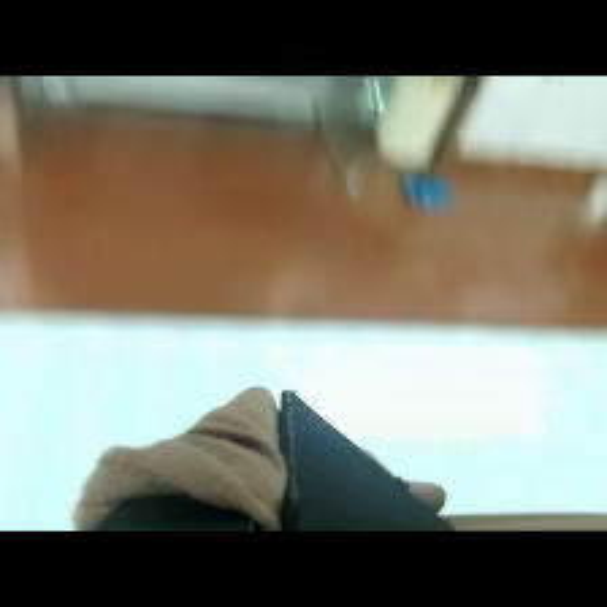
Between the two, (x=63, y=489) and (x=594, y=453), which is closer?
(x=63, y=489)

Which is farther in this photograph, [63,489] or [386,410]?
[386,410]

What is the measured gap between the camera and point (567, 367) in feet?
3.073

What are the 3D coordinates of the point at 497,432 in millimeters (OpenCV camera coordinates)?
(270, 149, 821)

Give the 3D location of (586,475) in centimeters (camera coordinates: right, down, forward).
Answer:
(37.1, 19.8, 79.5)

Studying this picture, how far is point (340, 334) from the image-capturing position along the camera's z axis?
898mm

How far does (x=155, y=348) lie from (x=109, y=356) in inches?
2.26

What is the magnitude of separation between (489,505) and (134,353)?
1.487 feet

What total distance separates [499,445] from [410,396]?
123 mm

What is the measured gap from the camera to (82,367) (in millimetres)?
771

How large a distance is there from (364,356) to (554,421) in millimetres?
261

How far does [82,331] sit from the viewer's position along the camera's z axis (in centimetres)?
81.4

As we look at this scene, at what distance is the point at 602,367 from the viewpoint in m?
0.951

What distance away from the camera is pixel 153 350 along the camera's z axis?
81.1cm

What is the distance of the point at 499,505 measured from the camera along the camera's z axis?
73.7 centimetres

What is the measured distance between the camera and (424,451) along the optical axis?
77.5 centimetres

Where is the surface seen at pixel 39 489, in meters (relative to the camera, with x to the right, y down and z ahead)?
(-0.242, 0.174, 0.645)

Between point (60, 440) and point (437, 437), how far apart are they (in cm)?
43.7

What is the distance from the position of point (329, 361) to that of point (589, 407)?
363 millimetres

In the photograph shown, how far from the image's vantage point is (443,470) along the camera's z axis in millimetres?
759
